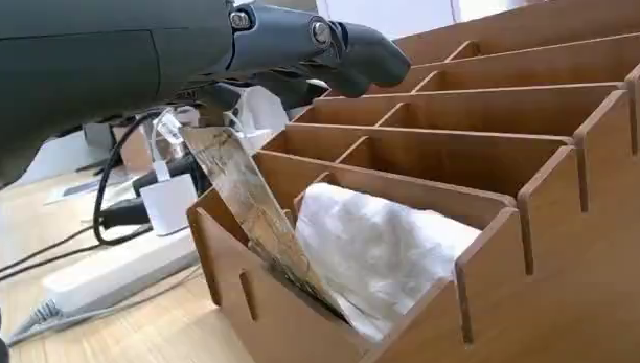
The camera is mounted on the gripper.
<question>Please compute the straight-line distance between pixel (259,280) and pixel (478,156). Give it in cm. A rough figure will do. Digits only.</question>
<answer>9</answer>
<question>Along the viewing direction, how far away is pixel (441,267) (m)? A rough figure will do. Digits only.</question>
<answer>0.12</answer>
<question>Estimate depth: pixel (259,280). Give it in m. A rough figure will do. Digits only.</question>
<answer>0.17</answer>
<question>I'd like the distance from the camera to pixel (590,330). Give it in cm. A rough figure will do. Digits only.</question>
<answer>14</answer>
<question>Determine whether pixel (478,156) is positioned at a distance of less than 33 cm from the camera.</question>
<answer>yep</answer>
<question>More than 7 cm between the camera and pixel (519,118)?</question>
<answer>yep</answer>
